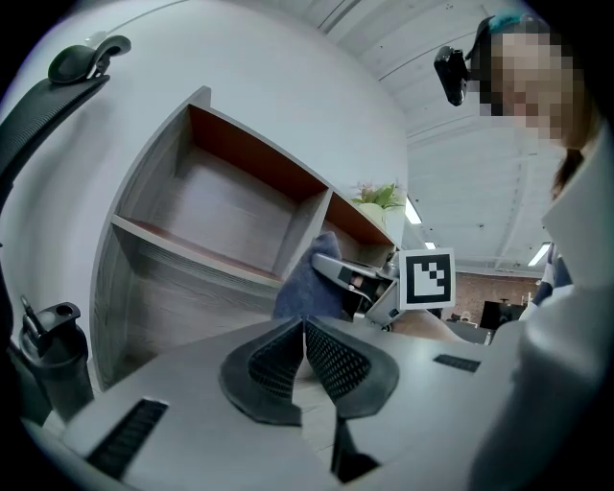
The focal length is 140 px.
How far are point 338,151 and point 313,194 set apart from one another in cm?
29.3

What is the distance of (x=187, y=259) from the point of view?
24.8 centimetres

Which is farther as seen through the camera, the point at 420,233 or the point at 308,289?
the point at 420,233

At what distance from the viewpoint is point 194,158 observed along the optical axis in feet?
0.82

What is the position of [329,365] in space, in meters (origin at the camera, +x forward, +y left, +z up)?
(0.075, -0.015, -0.076)

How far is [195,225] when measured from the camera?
0.27 metres

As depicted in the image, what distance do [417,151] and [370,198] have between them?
5.992 ft

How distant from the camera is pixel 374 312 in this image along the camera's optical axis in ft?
0.48

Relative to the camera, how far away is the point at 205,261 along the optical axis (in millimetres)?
172

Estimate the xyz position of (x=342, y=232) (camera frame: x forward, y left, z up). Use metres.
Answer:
(0.486, -0.127, 0.045)

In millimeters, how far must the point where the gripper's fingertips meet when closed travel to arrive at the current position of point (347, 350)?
48

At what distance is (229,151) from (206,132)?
62mm

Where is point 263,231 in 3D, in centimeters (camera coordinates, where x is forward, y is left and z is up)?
(34.7, 10.2, 3.5)

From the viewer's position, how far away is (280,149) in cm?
22.3

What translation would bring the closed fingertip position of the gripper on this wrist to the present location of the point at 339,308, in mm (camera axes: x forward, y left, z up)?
(107, -46, -46)

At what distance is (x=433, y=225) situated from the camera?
2504 mm

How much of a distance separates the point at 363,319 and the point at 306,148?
47.5cm

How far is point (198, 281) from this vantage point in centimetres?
26.5

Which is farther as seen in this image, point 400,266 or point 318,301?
point 318,301

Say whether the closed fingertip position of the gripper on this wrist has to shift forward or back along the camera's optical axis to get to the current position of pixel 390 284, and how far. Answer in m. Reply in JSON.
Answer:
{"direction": "forward", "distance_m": 0.038}

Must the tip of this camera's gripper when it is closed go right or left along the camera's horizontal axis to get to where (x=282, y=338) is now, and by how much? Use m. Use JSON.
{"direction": "left", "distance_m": 0.022}

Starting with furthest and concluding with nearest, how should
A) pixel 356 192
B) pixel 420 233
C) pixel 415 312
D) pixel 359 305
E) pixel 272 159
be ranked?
pixel 420 233 > pixel 356 192 > pixel 272 159 > pixel 359 305 > pixel 415 312

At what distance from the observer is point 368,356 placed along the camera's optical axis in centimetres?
5.4

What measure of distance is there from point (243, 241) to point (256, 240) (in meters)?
0.03

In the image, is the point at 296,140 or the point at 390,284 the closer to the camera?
the point at 390,284

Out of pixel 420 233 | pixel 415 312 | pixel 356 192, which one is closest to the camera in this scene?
pixel 415 312

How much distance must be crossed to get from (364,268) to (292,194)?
0.875 feet
